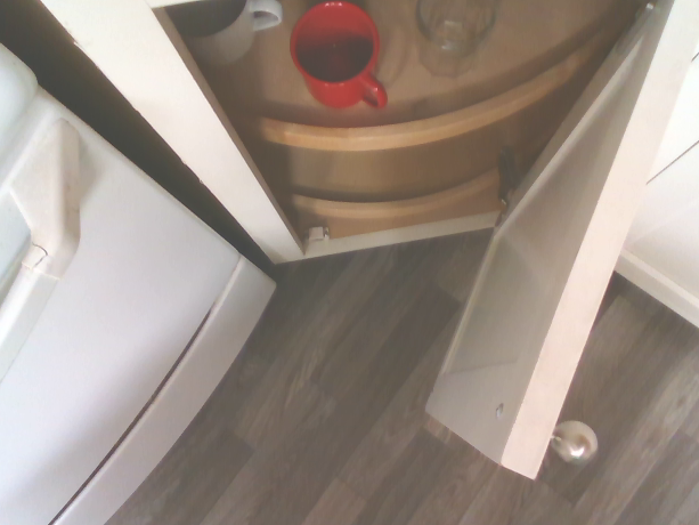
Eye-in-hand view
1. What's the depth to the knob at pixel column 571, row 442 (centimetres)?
Roughly 109.7 cm.
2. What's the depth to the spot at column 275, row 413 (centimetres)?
Roughly 113.6 cm.
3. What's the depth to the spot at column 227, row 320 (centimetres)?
Roughly 92.5 cm.
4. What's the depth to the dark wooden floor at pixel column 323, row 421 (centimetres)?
Roughly 113.0 cm.
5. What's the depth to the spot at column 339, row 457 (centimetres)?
Roughly 112.0 cm.
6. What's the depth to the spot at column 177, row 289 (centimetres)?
Roughly 72.6 cm.
